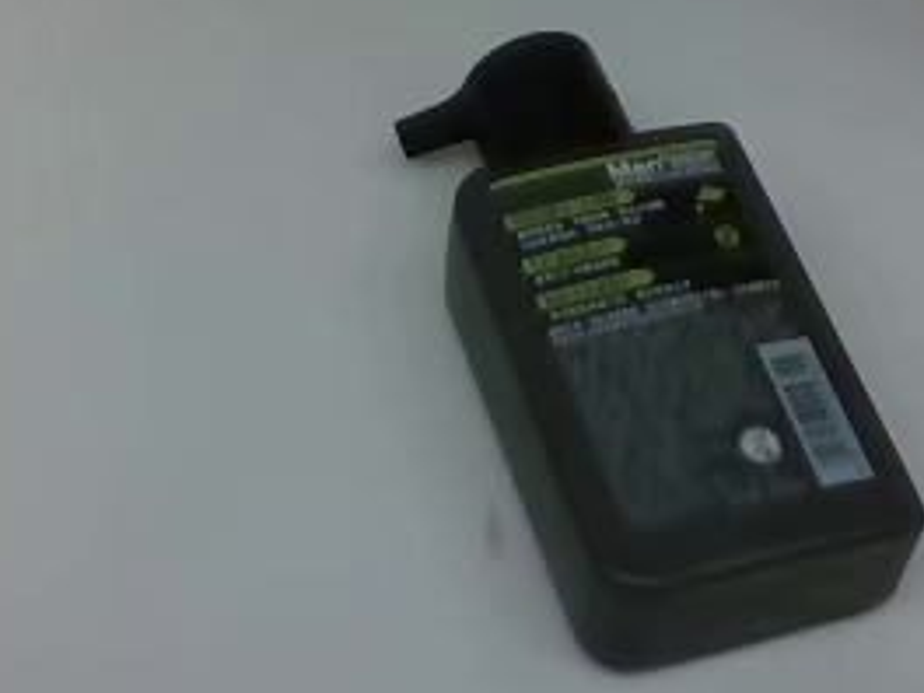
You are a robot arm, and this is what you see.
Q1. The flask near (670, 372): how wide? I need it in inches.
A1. approx. 2.7 in

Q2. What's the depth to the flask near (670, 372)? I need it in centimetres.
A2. approx. 39.7 cm

